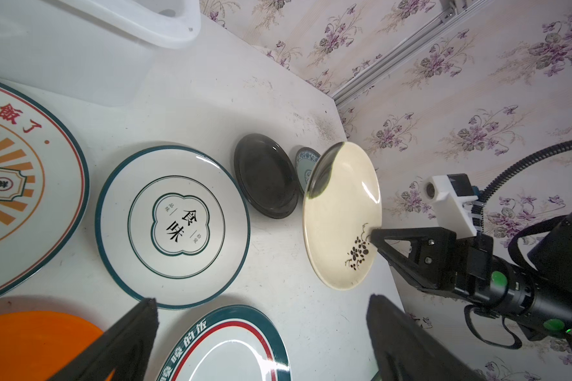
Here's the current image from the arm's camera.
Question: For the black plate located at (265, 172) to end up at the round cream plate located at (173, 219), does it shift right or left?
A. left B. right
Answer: A

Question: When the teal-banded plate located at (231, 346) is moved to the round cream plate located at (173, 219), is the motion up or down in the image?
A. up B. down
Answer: A

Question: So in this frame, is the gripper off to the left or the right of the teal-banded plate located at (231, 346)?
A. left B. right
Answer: B

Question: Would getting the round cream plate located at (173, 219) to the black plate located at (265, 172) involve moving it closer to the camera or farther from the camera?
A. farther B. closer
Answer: A

